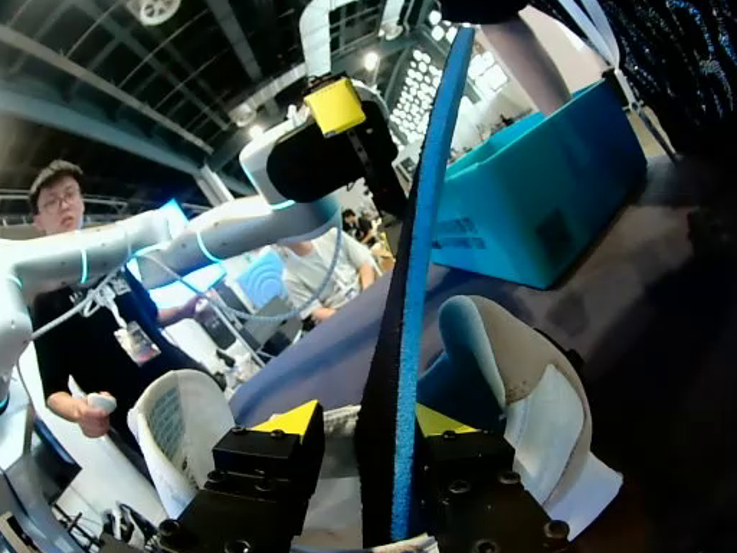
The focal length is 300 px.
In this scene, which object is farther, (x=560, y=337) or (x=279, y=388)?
(x=279, y=388)

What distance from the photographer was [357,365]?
43.4 cm

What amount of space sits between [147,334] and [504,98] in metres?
7.354

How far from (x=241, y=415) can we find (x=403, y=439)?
642 mm

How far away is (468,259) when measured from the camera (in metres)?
0.415

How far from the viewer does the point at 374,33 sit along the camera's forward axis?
5.194 meters

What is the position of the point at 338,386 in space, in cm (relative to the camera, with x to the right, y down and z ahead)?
(-4.2, 15.7, 41.1)

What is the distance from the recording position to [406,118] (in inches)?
280.42

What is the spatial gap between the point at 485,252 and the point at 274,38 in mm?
5877

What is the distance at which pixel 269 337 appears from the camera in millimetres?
2576

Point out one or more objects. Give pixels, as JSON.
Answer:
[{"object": "insole", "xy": [410, 300]}]

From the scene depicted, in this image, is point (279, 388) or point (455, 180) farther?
point (279, 388)

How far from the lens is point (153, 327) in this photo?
0.705 metres

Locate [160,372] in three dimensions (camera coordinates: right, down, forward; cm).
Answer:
(-55.6, 24.8, 64.1)

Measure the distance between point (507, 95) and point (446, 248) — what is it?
699.2 cm

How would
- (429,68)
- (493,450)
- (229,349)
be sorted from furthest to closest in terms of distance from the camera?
(429,68) → (229,349) → (493,450)

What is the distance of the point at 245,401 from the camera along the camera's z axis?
67.1 centimetres

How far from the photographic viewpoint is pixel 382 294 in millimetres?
678
